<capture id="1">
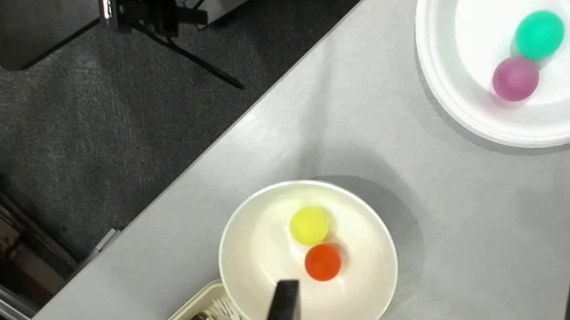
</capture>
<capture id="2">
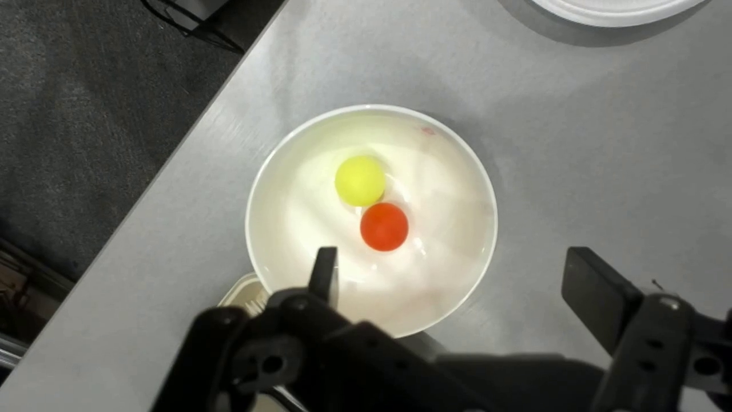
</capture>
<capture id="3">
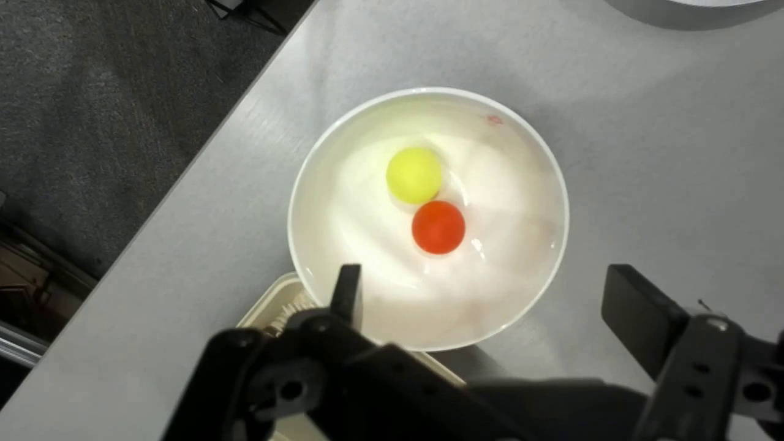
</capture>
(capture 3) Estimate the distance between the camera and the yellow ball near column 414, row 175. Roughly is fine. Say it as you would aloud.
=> Thirty centimetres
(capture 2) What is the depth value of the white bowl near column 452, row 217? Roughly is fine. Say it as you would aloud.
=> Thirty-three centimetres
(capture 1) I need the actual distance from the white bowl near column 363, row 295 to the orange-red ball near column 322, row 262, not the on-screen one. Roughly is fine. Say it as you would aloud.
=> Six centimetres
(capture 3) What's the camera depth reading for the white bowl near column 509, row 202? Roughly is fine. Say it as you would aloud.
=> Thirty-two centimetres
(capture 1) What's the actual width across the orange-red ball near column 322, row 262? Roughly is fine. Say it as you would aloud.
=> Four centimetres
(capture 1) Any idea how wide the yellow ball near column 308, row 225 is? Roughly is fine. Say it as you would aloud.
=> Four centimetres
